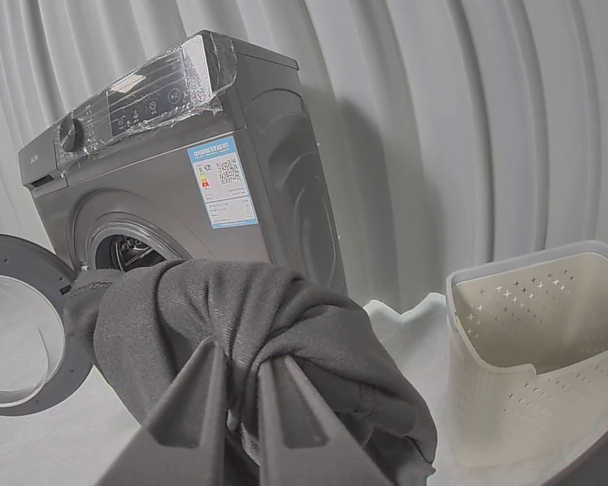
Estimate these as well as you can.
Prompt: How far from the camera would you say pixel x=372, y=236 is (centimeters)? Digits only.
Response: 93.7

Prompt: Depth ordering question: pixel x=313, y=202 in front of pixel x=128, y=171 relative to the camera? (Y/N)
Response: N

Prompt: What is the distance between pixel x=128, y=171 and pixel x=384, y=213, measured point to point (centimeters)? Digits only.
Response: 70.3

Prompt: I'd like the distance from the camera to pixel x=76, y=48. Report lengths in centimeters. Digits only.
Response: 72.4

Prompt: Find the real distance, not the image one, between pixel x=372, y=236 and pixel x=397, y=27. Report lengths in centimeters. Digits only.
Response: 62.7

